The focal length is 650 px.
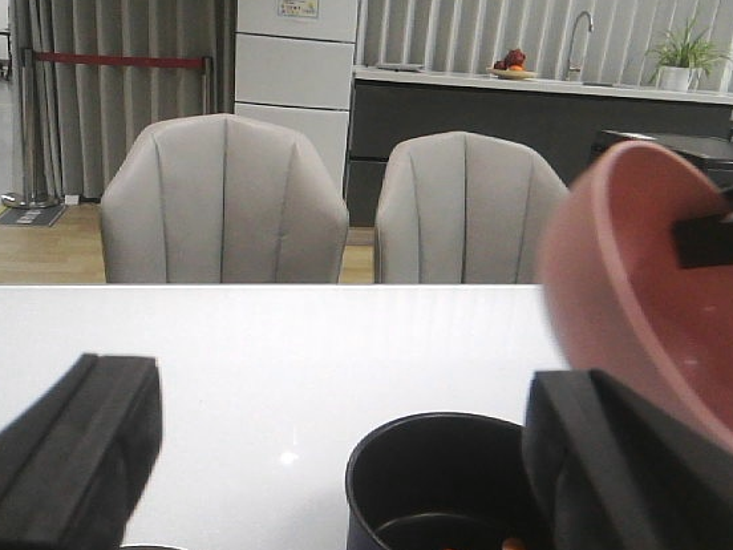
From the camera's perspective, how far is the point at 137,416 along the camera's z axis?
91mm

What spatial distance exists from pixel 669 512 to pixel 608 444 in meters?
0.011

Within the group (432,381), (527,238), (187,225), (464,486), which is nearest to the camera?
(464,486)

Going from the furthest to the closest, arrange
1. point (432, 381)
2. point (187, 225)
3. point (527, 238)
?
point (527, 238) > point (187, 225) > point (432, 381)

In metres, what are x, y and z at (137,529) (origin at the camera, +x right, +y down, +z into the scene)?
(-0.161, 0.179, 0.463)

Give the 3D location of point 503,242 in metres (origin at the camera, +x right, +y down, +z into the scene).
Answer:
(0.300, -0.071, 1.432)

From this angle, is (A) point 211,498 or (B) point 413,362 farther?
(B) point 413,362

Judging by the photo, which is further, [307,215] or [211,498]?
[307,215]

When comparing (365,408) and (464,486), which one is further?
(365,408)

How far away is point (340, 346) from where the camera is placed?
2.491 feet

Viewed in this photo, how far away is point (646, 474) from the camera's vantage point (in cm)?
8.3

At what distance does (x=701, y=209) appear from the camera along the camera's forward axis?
0.981ft

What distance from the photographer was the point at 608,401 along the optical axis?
0.306ft

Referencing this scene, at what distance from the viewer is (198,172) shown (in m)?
1.307

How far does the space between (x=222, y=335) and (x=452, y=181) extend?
797 mm

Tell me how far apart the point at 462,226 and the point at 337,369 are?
79.8 cm

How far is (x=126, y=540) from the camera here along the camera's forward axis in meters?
0.453

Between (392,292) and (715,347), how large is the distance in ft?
2.085

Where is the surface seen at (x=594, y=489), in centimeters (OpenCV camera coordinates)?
(2.7, 2.6, 8.1)

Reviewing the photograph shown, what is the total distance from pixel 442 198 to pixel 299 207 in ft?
1.035

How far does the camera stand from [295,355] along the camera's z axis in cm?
72.8

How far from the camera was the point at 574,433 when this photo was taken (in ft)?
0.292

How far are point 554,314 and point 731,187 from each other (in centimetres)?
11.9
